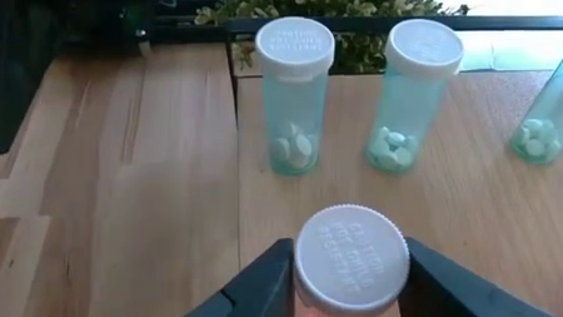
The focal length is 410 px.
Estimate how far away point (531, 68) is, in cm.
23.1
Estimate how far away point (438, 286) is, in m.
0.078
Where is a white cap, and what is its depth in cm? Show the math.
Location: (352, 252)
Endpoints: (295, 262), (408, 262)
Size in the image = 408 - 295 = 113 px
True size ~ 2.6 cm
Depth = focal length * true size / size in the image = 410 * 2.6 / 113 = 9.4 cm
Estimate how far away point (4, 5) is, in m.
0.140
